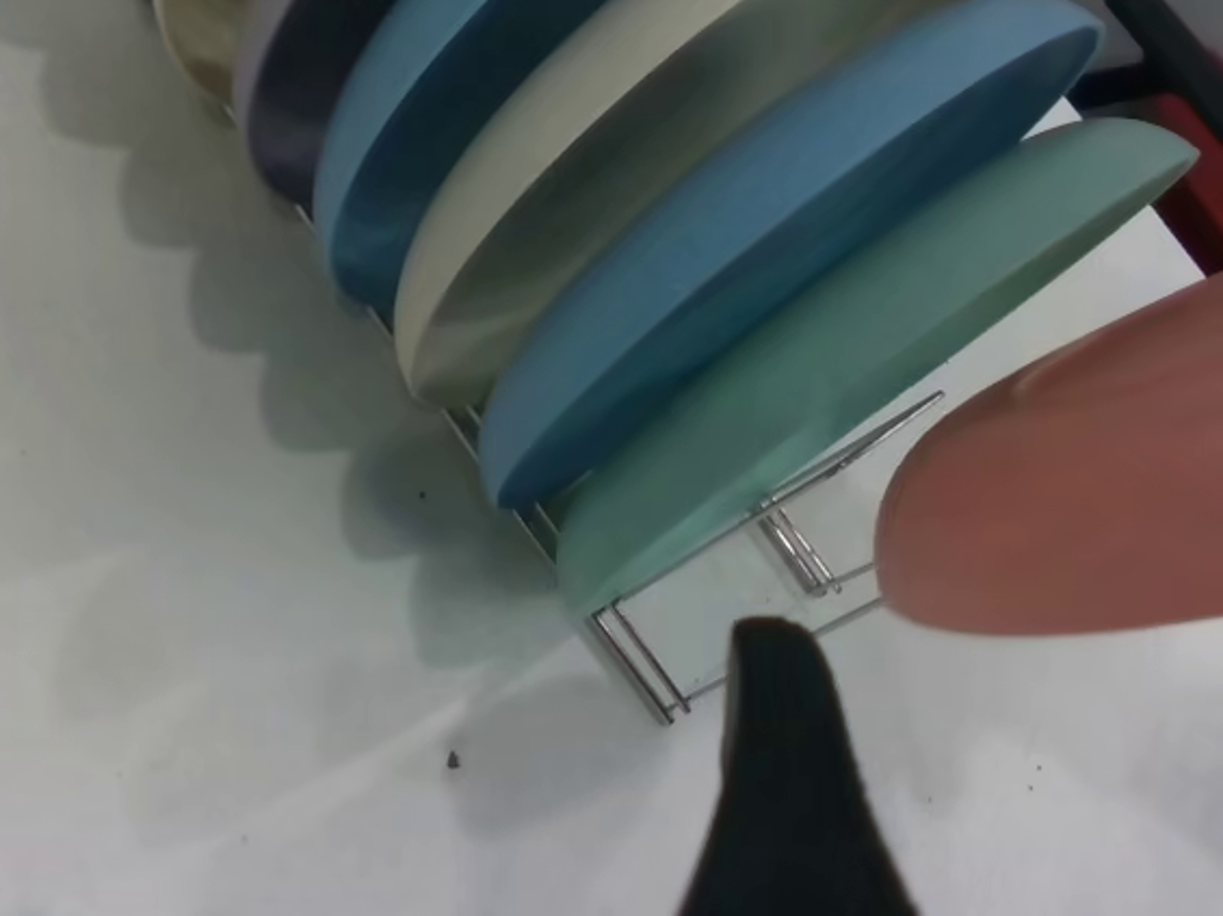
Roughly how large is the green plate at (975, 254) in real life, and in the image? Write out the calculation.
True size ~ 16.6 cm
Edge pixels: (559, 572), (1137, 124)
Size in pixels = sqrt((1137 - 559)**2 + (572 - 124)**2) = 731 px
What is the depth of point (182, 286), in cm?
38.9
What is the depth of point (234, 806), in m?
0.34
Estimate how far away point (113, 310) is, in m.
0.38
